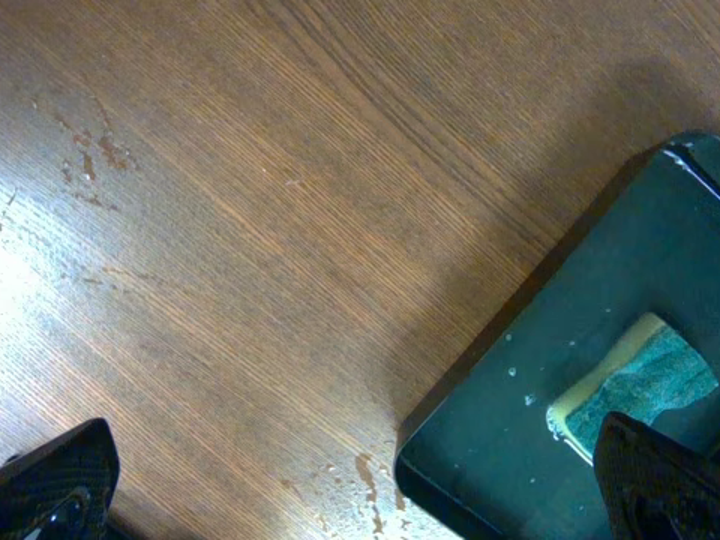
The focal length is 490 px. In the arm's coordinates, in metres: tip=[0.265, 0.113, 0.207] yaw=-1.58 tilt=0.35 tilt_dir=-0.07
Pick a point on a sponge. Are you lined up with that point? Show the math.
Sponge: pixel (653, 375)
Going straight down, the gripper lands at: (350, 286)
Offset right in the image ≈ 0.186 m
Offset up in the image ≈ -0.051 m
Image right, in the arm's axes = (cos(yaw), sin(yaw)) = (cos(-1.58), sin(-1.58)) = (-0.009, -1.000)
Image up, in the arm's axes = (-sin(yaw), cos(yaw)) = (1.000, -0.009)
Move = offset right * image right + offset up * image up = 0.186 * (-0.009, -1.000) + (-0.051) * (1.000, -0.009) = (-0.053, -0.186) m
Target = tip + move = (0.265, 0.113) + (-0.053, -0.186) = (0.212, -0.073) m
Distance to move = sqrt((-0.053)^2 + (-0.186)^2) = 0.193 m
Lined up (within 0.02 m)? 0.193 >= 0.02, so no
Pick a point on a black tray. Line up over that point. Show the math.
Black tray: pixel (690, 248)
Going straight down, the gripper lands at: (350, 286)
Offset right in the image ≈ 0.219 m
Offset up in the image ≈ 0.027 m
Image right, in the arm's axes = (cos(yaw), sin(yaw)) = (cos(-1.58), sin(-1.58)) = (-0.009, -1.000)
Image up, in the arm's axes = (-sin(yaw), cos(yaw)) = (1.000, -0.009)
Move = offset right * image right + offset up * image up = 0.219 * (-0.009, -1.000) + 0.027 * (1.000, -0.009) = (0.025, -0.219) m
Target = tip + move = (0.265, 0.113) + (0.025, -0.219) = (0.290, -0.106) m
Distance to move = sqrt(0.025^2 + (-0.219)^2) = 0.220 m
Lined up before the move (within 0.02 m)? 0.220 >= 0.02, so no
